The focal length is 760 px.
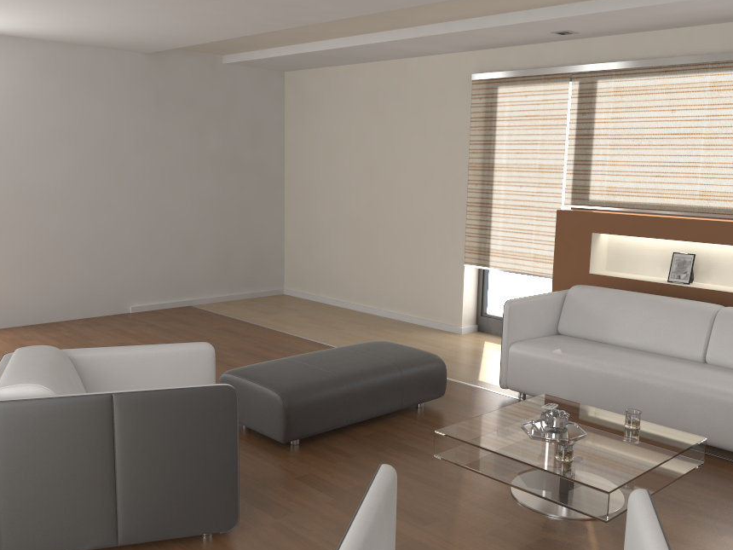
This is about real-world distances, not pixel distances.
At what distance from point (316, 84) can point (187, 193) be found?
1798 millimetres

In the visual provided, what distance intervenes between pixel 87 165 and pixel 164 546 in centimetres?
497

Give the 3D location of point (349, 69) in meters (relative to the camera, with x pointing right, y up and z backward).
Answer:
(-0.17, 2.08, -7.75)

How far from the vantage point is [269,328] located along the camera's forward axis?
23.0 ft

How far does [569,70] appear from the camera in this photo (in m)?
5.86

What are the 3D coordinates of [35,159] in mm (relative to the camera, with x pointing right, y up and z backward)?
(-2932, 1025, -6827)

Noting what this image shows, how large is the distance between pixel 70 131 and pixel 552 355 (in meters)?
4.84

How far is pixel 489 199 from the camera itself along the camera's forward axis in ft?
21.5

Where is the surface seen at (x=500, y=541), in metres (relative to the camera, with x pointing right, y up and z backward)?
(0.55, -1.10, -3.07)

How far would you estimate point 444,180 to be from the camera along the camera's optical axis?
6.94 metres

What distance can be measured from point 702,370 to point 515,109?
2.83 m

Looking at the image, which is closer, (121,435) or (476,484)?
(121,435)

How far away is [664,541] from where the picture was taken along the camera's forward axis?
1744 millimetres

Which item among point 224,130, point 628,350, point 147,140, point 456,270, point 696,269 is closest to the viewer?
point 628,350

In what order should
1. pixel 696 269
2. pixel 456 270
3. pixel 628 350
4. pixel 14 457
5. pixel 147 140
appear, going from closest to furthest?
1. pixel 14 457
2. pixel 628 350
3. pixel 696 269
4. pixel 456 270
5. pixel 147 140

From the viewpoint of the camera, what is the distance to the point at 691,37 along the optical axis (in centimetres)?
519

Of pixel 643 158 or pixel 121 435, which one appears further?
pixel 643 158

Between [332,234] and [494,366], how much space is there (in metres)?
2.94

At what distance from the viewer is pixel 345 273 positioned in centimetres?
806

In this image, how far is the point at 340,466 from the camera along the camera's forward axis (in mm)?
3831

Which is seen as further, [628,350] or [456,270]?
[456,270]

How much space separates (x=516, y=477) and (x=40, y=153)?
545cm

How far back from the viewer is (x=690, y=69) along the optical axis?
17.0ft
